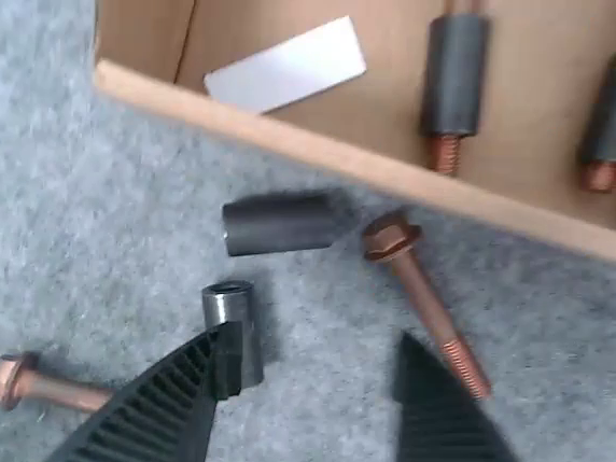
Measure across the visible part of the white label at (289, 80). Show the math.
Physical size ~ 1.9 cm
Opposite edges: (274, 45), (298, 101)
Size in pixels = sqrt((298 - 274)**2 + (101 - 45)**2) = 61 px
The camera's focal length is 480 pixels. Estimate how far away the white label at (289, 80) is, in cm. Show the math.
Distance = focal length * physical size / size in pixels = 480 * 1.9 / 61 = 15.0 cm
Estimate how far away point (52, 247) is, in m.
0.169
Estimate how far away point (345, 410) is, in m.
0.182
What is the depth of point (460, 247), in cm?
17.2
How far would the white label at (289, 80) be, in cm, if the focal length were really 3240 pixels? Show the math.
Distance = focal length * physical size / size in pixels = 3240 * 1.9 / 61 = 100.9 cm
